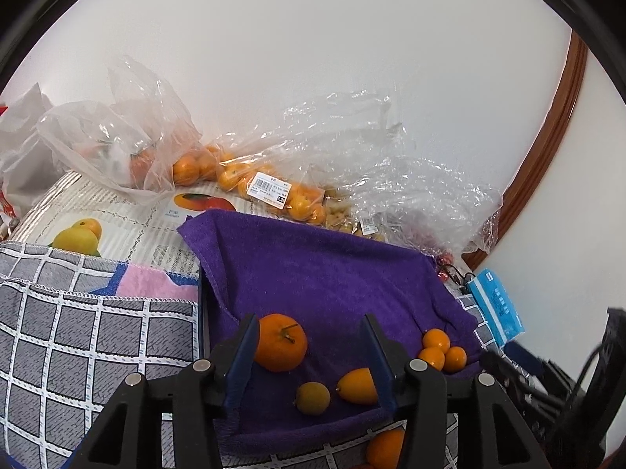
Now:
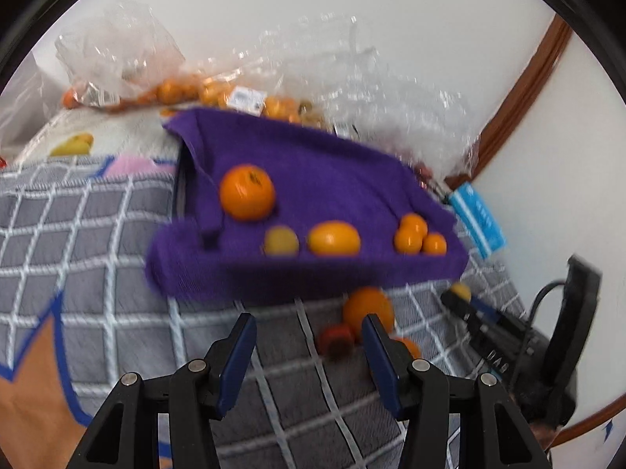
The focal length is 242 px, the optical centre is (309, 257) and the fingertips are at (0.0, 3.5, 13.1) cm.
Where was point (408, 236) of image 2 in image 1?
[431, 358]
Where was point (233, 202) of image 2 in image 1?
[264, 357]
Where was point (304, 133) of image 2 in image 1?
[331, 238]
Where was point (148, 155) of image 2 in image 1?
[163, 267]
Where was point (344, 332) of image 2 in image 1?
out of view
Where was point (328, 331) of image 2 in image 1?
out of view
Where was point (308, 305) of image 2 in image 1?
[335, 448]
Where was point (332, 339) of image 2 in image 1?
out of view
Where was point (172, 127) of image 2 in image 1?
[188, 242]
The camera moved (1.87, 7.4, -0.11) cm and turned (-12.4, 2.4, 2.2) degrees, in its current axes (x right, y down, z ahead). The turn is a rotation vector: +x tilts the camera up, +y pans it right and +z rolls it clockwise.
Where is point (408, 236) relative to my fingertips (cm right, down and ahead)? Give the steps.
Same point in image 1: (431, 358)
Lens distortion: too large to triangulate
Depth ≈ 23.9 cm
Right of the camera ≈ 10.3 cm
Down from the camera ≈ -2.3 cm
Offset = (right, down, depth) − fingertips = (10.3, -2.3, 23.9) − (0.0, 3.5, 13.1) = (10.3, -5.8, 10.8) cm
Would the fingertips close on that exact spot? no
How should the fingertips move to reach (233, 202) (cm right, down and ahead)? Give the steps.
Same point in image 1: (264, 357)
Lens distortion: too large to triangulate
Depth ≈ 16.2 cm
Right of the camera ≈ -5.4 cm
Down from the camera ≈ -3.9 cm
Offset = (right, down, depth) − fingertips = (-5.4, -3.9, 16.2) − (0.0, 3.5, 13.1) = (-5.4, -7.4, 3.1) cm
Would the fingertips close on that exact spot? no
